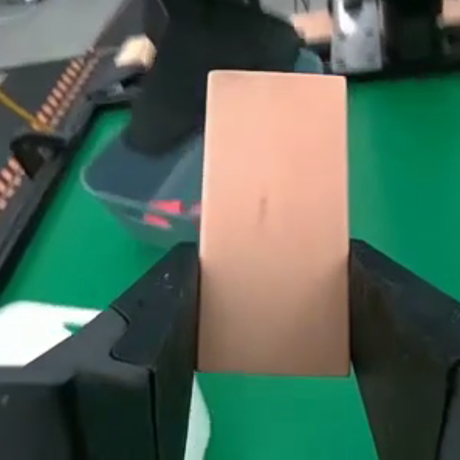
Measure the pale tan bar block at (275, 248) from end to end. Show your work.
Physical span ≈ 5.9 cm
Edge pixels: (272, 373), (281, 72)
Apparent span = sqrt((281 - 272)^2 + (373 - 72)^2) = 301 px
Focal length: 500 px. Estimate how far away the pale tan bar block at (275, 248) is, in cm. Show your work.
Depth = focal length * physical span / apparent span = 500 * 5.9 / 301 = 9.8 cm
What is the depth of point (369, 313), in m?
0.087
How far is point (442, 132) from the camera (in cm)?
42.1
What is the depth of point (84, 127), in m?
0.556
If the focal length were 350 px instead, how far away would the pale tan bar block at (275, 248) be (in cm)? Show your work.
Depth = focal length * physical span / apparent span = 350 * 5.9 / 301 = 6.9 cm
